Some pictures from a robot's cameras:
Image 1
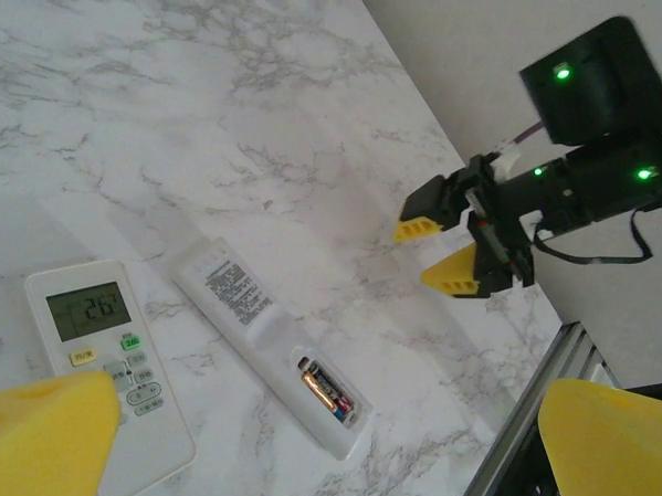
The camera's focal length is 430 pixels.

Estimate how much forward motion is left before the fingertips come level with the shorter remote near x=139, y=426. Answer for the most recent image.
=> 9.0 cm.
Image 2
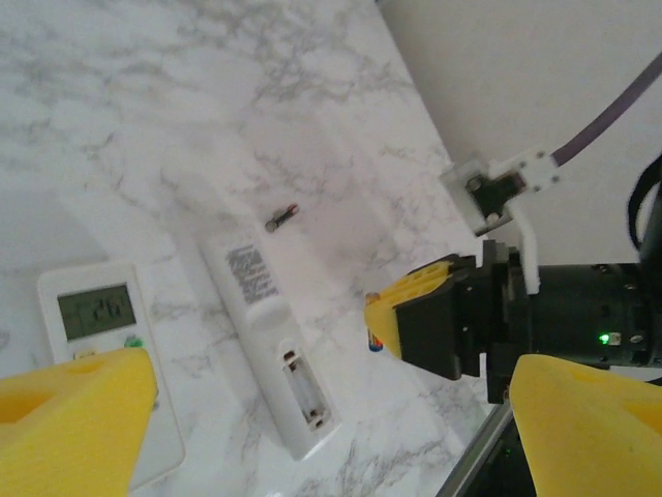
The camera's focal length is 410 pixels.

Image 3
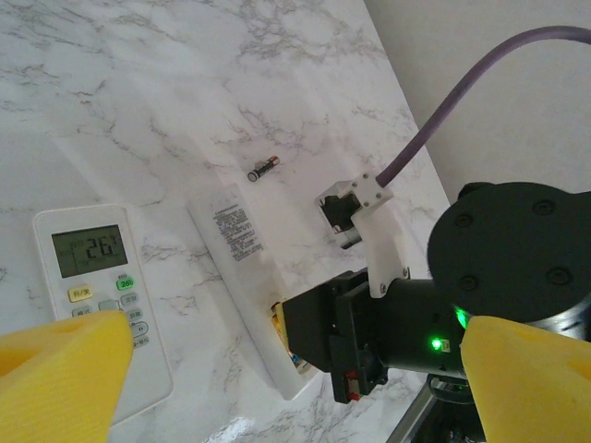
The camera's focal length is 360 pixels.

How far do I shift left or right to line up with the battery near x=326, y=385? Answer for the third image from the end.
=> Left: 0.3 cm.
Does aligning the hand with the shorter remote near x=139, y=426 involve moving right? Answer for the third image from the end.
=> No.
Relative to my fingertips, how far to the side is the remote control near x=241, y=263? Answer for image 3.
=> Left: 4.6 cm.
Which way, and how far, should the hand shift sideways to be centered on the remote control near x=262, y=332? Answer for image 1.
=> Left: 4.9 cm.
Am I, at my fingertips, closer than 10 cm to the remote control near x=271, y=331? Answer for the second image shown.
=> No.
